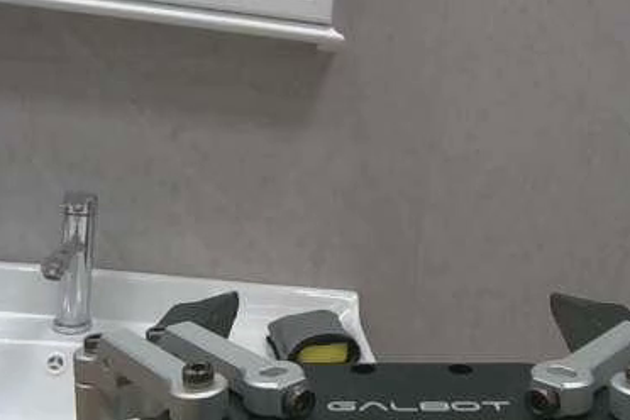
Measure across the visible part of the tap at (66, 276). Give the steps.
True size ≈ 19.9 cm
Opposite edges: (63, 332), (71, 192)
Apparent size = √((71 - 63)² + (332 - 192)²) = 140 px
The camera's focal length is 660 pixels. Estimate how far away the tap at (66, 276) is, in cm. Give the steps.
Distance from the camera = focal length · true size / apparent size = 660 · 19.9 / 140 = 93.8 cm
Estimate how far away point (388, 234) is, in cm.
104.2
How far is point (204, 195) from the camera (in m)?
1.002
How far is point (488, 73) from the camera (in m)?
1.044
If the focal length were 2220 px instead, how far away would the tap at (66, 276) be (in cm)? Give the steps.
Distance from the camera = focal length · true size / apparent size = 2220 · 19.9 / 140 = 315.6 cm
